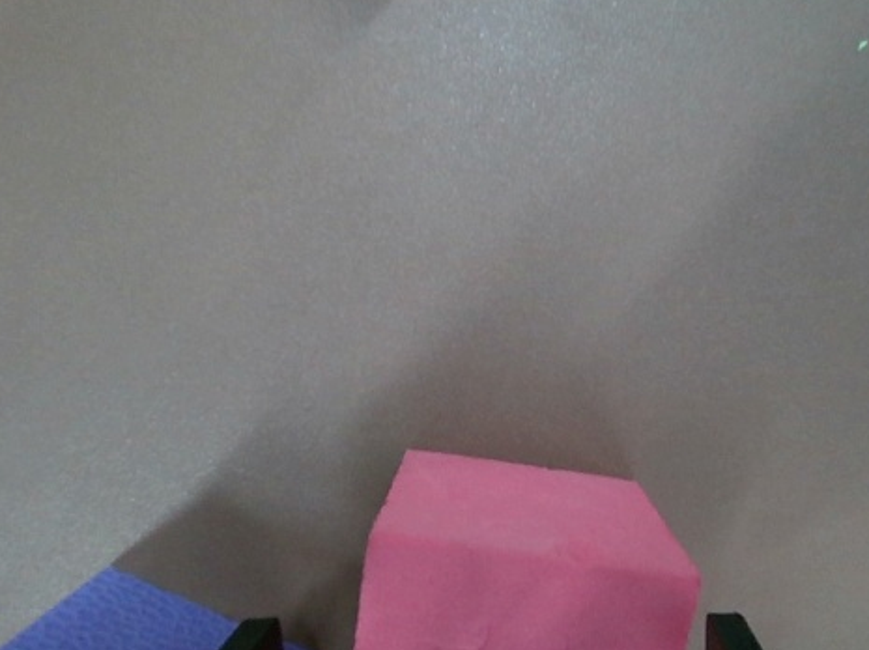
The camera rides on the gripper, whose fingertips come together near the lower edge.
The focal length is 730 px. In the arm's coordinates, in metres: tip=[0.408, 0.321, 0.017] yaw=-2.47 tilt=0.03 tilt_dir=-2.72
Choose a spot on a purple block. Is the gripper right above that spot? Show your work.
Purple block: pixel (124, 643)
Spot straight below the gripper: (494, 628)
Error right in the picture ~ -0.082 m
Error up in the picture ~ -0.001 m
Picture right, in the arm's axes = (cos(yaw), sin(yaw)) = (cos(-2.47), sin(-2.47)) = (-0.783, -0.622)
Picture up, in the arm's axes = (-sin(yaw), cos(yaw)) = (0.622, -0.783)
Move = error right * picture right + error up * picture up = -0.082 * (-0.783, -0.622) + (-0.001) * (0.622, -0.783) = (0.064, 0.052) m
Goal = tip + move = (0.408, 0.321) + (0.064, 0.052) = (0.472, 0.373) m
Length of the move = sqrt(0.064**2 + 0.052**2) = 0.082 m
Lined up (within 0.02 m)? 0.082 >= 0.02, so no
